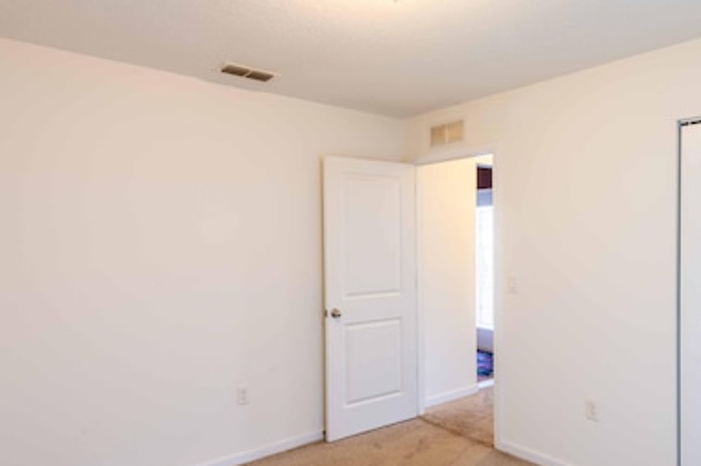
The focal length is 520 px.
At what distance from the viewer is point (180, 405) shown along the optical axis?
10.4 feet

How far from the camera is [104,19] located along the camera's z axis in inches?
96.4

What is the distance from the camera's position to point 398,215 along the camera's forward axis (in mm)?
4039

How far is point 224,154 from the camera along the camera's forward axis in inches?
133

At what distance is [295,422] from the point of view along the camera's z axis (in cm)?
361

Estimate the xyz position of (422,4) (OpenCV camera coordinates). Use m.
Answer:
(0.31, -0.96, 2.18)

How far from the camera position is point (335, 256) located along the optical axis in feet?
12.2

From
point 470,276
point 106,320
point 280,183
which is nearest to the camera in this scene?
point 106,320

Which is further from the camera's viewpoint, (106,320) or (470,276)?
(470,276)

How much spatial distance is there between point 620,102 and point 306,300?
237cm

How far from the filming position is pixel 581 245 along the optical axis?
2947 millimetres

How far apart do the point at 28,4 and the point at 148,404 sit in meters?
2.09

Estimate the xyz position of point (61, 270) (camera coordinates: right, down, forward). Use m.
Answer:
(-1.49, 0.20, 2.86)

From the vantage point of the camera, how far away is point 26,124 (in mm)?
2778

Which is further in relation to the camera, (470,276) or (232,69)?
(470,276)

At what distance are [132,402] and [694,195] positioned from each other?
324cm

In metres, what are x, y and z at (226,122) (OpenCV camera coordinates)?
(-0.77, -0.69, 3.39)

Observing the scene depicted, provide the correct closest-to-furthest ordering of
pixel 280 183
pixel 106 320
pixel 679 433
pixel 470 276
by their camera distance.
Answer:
pixel 679 433 → pixel 106 320 → pixel 280 183 → pixel 470 276

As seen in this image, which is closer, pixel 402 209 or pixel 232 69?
pixel 232 69

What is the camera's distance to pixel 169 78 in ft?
10.5

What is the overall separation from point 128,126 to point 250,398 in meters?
1.82

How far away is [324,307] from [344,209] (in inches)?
28.6

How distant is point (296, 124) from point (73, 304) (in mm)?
1773
